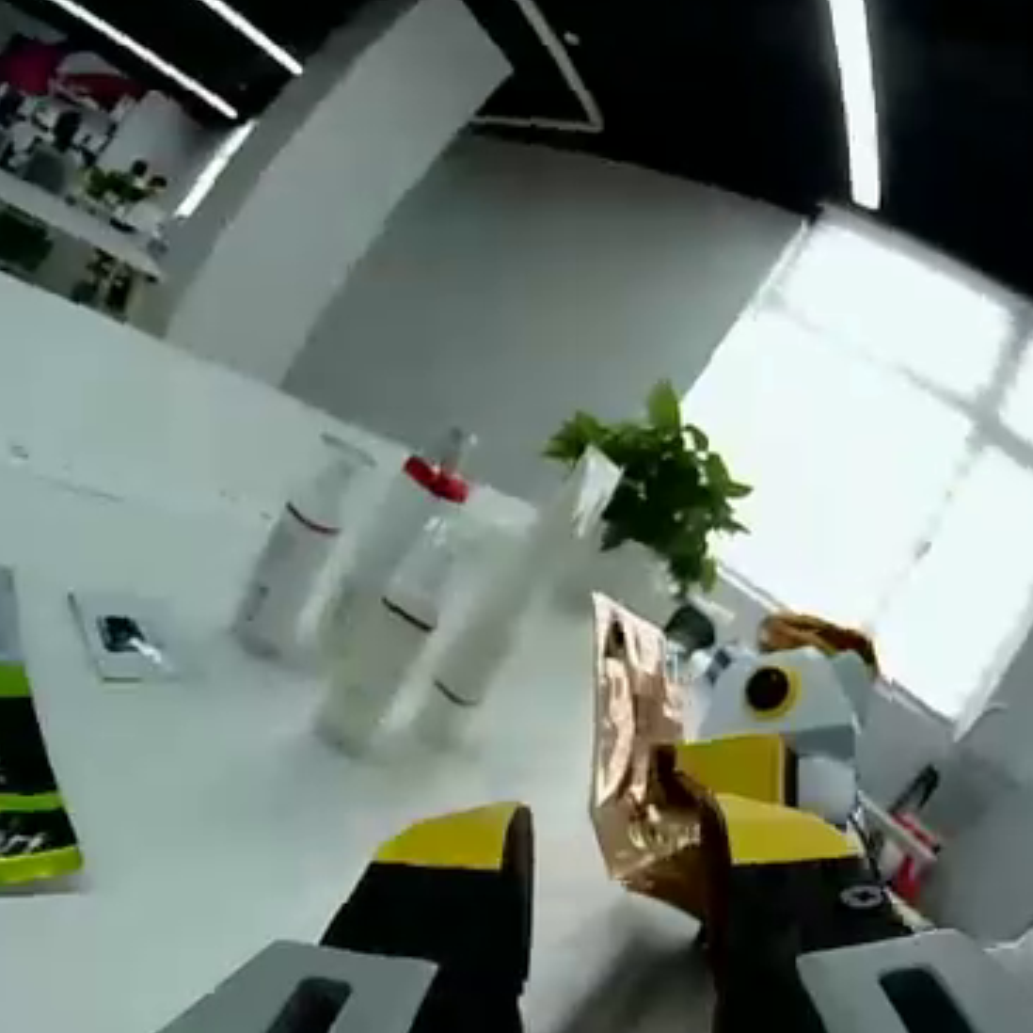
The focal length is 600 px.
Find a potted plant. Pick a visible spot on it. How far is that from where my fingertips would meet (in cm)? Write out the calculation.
Where the fingertips would meet: at (590, 760), depth ≈ 12.4 cm
Potted plant: at (667, 512), depth ≈ 95.8 cm
Forward = object depth - fingertip depth = 95.8 - 12.4 = 83.4 cm
Right of the fingertips ≈ 10.7 cm
Down from the fingertips ≈ -8.0 cm
Distance = √(forward² + right² + down²) = √(83.4² + 10.7² + (-8.0)²) = 84.5 cm
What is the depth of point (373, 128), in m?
2.148
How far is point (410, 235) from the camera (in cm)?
320.4
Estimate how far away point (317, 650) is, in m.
0.327
